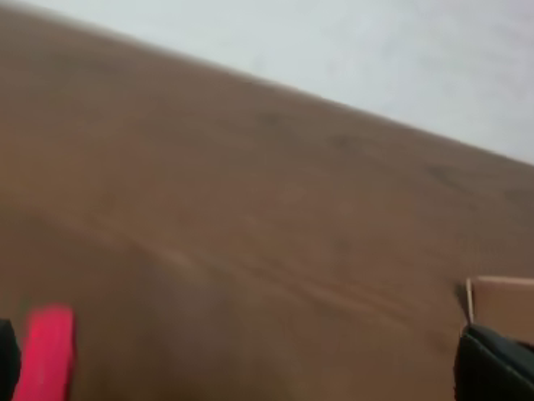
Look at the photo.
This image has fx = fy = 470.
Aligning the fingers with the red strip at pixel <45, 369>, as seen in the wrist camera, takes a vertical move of 0.115 m down.
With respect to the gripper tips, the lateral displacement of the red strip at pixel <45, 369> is 0.093 m left.
